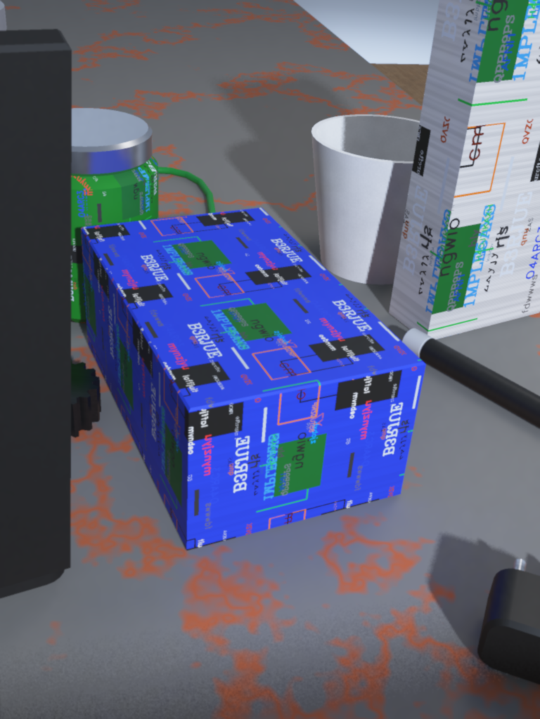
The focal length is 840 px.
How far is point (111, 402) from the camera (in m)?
0.397
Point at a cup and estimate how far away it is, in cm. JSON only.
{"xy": [362, 192], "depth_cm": 47.9}
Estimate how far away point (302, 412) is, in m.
0.306
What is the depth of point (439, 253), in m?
0.436
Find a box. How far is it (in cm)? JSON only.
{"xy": [245, 372], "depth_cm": 30.5}
